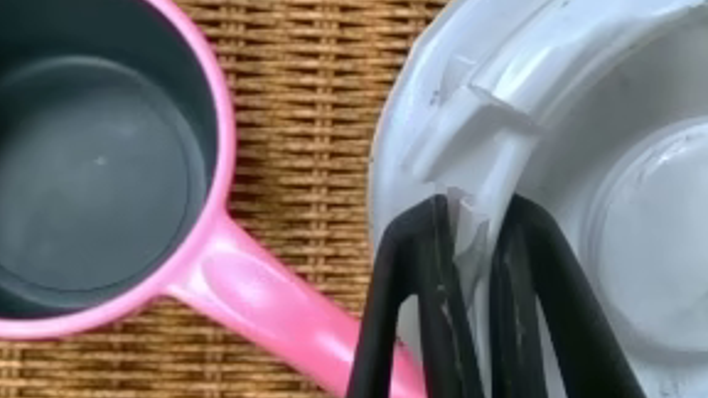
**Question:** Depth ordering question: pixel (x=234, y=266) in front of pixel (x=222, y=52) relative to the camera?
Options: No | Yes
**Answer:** Yes

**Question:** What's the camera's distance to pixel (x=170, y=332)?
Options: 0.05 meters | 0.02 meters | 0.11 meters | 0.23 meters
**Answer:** 0.23 meters

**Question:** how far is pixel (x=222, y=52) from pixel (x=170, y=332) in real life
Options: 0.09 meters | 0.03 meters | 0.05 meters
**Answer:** 0.09 meters

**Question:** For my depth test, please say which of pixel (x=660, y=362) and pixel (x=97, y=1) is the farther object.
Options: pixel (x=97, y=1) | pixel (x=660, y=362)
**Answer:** pixel (x=97, y=1)

